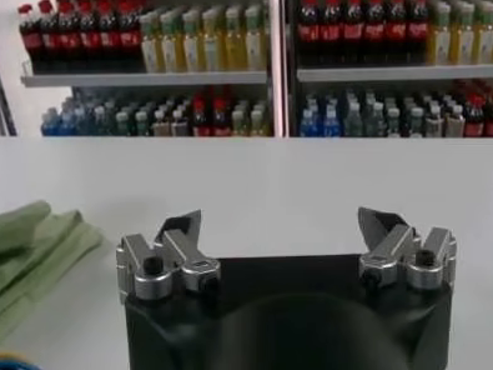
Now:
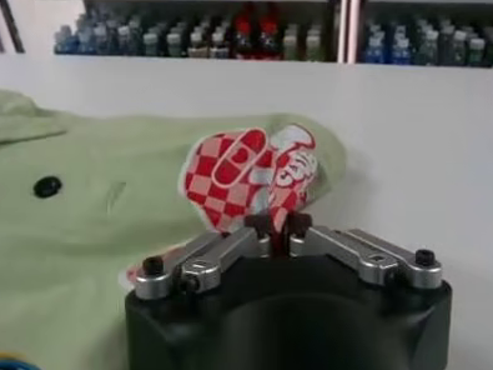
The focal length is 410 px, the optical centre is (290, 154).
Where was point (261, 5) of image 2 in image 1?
[217, 86]
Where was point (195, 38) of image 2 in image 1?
[158, 115]
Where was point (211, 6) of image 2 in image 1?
[173, 89]
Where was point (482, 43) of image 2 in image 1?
[398, 111]
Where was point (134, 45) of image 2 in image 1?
[107, 122]
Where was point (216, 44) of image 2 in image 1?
[176, 119]
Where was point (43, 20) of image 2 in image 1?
[33, 104]
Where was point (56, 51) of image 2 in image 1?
[42, 130]
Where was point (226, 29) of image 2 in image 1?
[186, 106]
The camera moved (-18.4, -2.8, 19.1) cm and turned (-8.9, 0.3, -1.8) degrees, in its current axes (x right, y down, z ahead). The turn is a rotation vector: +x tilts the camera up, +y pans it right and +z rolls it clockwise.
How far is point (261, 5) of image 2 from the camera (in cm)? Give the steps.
Same point in image 1: (217, 86)
Lens distortion: small
Corrected for the turn = (217, 86) rotated by (8.9, -0.3, 1.8) degrees = (215, 16)
Parallax in x = 215 − 261 = -46 px
Pixels from centre = 215 − 290 = -75 px
Depth = (focal length × move right − pixels from centre × move ahead) / parallax = (410 × (-18.4) − (-75) × 19.1) / (-46) = (-7544 − (-1432.5)) / (-46) = -6111.5 / (-46) = 132.9 cm
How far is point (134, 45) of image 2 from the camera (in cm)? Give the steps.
Same point in image 1: (107, 122)
Lens distortion: small
Corrected for the turn = (107, 122) rotated by (8.9, -0.3, 1.8) degrees = (102, 50)
Parallax in x = 102 − 134 = -32 px
Pixels from centre = 102 − 290 = -188 px
Depth = (focal length × move right − pixels from centre × move ahead) / parallax = (410 × (-18.4) − (-188) × 19.1) / (-32) = (-7544 − (-3590.8)) / (-32) = -3953.2 / (-32) = 123.5 cm
